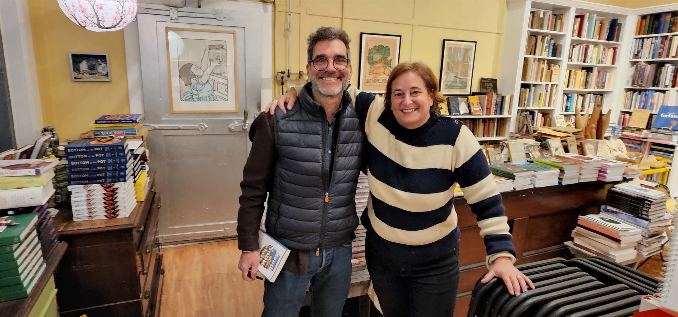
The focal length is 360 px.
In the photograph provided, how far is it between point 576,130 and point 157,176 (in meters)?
3.88

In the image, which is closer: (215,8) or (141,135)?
(141,135)

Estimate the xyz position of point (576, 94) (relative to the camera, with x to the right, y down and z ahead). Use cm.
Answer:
(341, -91, 509)

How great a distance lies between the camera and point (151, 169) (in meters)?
2.93

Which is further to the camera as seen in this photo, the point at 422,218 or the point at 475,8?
the point at 475,8

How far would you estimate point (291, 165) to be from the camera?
142cm

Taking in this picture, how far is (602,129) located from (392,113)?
294 centimetres

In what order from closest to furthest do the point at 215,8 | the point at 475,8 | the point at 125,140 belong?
the point at 125,140, the point at 215,8, the point at 475,8

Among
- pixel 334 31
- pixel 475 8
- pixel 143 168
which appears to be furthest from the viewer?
pixel 475 8

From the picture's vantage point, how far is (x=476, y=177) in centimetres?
129

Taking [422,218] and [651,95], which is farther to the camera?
[651,95]

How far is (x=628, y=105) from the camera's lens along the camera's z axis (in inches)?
206

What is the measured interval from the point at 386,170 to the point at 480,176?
0.34 metres

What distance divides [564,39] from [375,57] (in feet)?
8.71

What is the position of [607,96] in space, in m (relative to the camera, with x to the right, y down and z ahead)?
(4.03, -0.93, 5.32)

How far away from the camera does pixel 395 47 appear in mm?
4094

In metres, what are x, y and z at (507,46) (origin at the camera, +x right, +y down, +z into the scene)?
(2.18, -1.45, 4.59)

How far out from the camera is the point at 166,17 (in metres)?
3.11

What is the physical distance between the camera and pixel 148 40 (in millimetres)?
3098

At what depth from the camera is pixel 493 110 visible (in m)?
4.58

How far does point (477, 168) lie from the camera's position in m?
1.29

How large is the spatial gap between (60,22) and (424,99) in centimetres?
315

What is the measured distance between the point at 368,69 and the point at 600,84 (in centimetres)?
374
